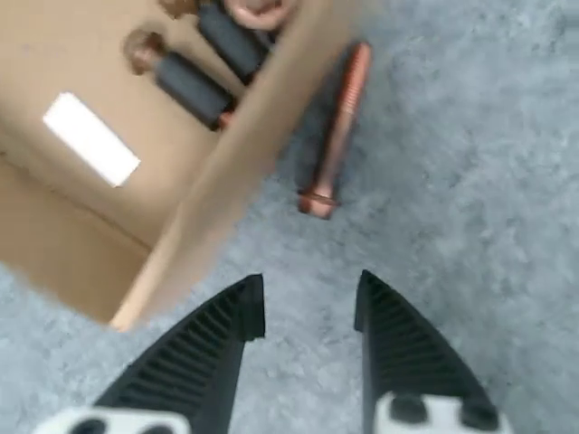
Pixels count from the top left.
<question>Would the white label make it through a 1.5 in-wide passage? Write 1 for yes and 0 for no.</question>
<answer>1</answer>
<question>how long is the white label
Measure in inches. Reply in plain English.</question>
<answer>Probably 2.0 in.</answer>
<question>I want to know how far the bolt is from the camera. Measure in inches. Reply in plain English.</question>
<answer>It's 6.7 in away.</answer>
<question>What depth would a depth sensor at the camera report for the white label, in inches? Reply in plain English.</question>
<answer>7.7 in.</answer>
